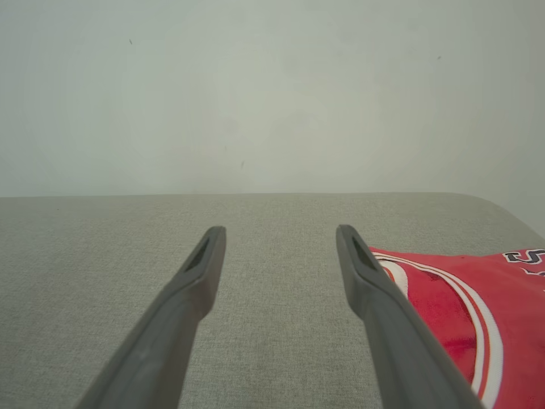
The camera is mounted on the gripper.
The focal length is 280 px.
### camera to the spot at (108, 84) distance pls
Roughly 21.4 in.

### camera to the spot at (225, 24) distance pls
Roughly 18.5 in.

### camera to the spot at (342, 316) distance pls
Roughly 8.9 in.

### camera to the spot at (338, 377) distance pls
Roughly 7.4 in.

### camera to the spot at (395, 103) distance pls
Roughly 19.3 in.

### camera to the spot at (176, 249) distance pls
Roughly 12.3 in.

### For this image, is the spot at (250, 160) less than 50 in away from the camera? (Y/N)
Y.

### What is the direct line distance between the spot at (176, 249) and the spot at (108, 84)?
Around 16.4 in, point to point.

